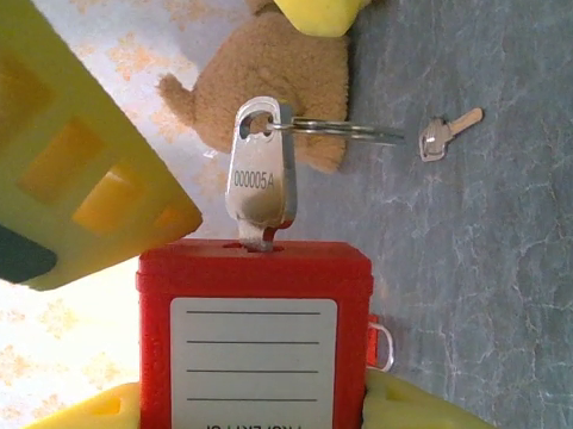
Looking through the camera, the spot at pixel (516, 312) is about 20.5 centimeters away.
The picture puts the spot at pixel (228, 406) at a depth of 7.4 centimeters.
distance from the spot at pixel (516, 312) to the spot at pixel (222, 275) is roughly 17.3 centimeters
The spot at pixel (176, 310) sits 7.2 centimeters from the camera.
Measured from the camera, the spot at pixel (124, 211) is 6.8 centimeters away.
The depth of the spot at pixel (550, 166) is 19.6 centimeters.
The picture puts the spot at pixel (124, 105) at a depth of 59.5 centimeters.
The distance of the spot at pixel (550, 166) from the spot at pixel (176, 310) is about 17.8 centimeters.
